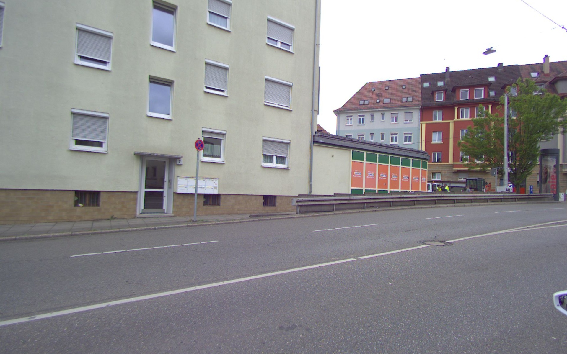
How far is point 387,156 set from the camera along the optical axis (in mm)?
19175

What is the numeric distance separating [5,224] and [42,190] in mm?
1366

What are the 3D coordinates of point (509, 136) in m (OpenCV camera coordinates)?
(20.74, -3.82, 26.98)

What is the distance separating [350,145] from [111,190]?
12.5 m

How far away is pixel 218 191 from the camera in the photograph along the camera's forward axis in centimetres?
1291

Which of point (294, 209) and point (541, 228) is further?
point (294, 209)

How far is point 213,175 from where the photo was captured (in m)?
12.8

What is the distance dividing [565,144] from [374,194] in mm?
42904

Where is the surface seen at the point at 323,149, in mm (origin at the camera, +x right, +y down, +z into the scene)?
(2131, -1611, 16283)

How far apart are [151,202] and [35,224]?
440cm

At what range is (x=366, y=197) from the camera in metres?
15.3

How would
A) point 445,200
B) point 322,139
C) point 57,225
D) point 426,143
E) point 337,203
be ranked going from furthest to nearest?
point 426,143
point 445,200
point 322,139
point 337,203
point 57,225

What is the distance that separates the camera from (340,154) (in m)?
17.0

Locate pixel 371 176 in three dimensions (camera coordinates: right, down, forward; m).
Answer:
(5.45, -0.17, 18.36)

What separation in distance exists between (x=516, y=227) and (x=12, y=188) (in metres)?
15.9

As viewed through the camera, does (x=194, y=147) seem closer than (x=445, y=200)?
Yes

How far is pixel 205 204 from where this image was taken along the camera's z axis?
12613 millimetres

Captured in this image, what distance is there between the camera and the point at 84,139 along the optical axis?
10.6m

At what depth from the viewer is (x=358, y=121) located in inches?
2058

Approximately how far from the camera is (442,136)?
47.2m

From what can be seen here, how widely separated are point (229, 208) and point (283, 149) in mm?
4025

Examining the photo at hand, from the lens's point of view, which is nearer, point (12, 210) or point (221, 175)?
point (12, 210)

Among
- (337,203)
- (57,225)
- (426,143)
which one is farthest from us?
(426,143)
